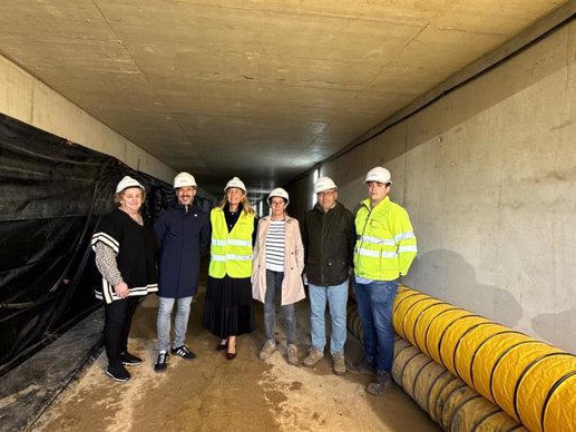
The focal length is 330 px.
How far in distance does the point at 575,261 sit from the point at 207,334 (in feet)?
9.85

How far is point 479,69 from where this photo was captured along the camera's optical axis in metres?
2.44

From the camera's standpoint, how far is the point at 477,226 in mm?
2413

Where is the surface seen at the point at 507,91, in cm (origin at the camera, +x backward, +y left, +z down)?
(-222, -143, -81)

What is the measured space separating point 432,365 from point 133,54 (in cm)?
310

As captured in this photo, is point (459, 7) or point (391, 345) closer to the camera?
point (459, 7)

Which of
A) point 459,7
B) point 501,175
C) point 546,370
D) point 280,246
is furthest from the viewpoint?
point 280,246

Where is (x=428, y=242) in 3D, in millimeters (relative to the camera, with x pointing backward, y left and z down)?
(-3004, -1248, 235)

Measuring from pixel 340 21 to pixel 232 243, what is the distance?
175cm

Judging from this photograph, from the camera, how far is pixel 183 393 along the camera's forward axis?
7.49 ft

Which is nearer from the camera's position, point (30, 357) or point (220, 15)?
point (220, 15)

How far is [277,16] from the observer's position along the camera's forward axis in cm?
193

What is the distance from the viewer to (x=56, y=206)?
2.74 m

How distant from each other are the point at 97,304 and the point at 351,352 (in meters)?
3.02

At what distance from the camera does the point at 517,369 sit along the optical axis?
1.59m

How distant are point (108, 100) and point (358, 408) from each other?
3691 mm

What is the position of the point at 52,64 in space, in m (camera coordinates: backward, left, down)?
(-2.54, 1.91, -1.23)

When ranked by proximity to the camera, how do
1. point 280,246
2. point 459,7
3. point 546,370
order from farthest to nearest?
point 280,246 → point 459,7 → point 546,370

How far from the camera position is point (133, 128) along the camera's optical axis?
15.0ft

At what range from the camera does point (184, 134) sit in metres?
4.88

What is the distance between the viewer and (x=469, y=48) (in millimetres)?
2307

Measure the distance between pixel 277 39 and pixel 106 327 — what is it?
237 centimetres

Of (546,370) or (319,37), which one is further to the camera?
(319,37)
